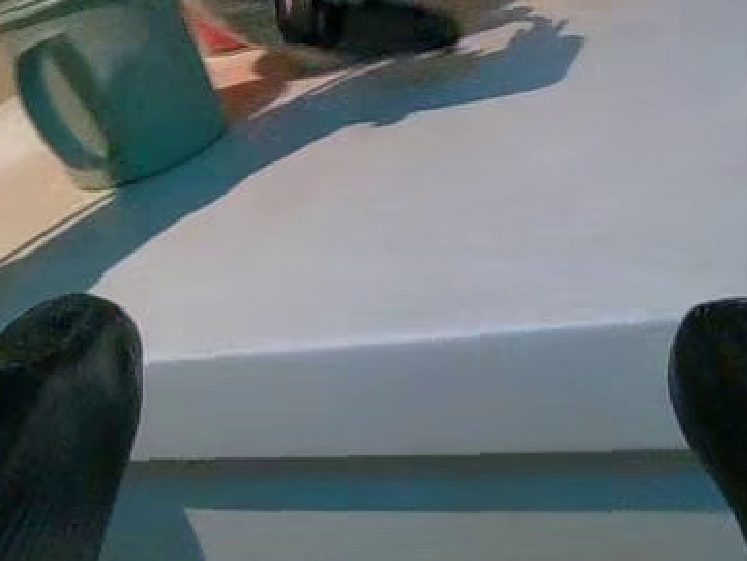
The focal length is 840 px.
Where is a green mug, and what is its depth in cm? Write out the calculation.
Pixel: (114, 90)
Endpoints: (27, 112), (193, 44)
Size in the image = sqrt((193 - 27)^2 + (112 - 44)^2) = 179 px
Real size: about 7.6 cm
Distance from the camera = focal length * real size / size in the image = 840 * 7.6 / 179 = 35.7 cm
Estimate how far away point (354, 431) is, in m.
0.212
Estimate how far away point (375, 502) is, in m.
0.223
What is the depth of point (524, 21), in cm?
37.4
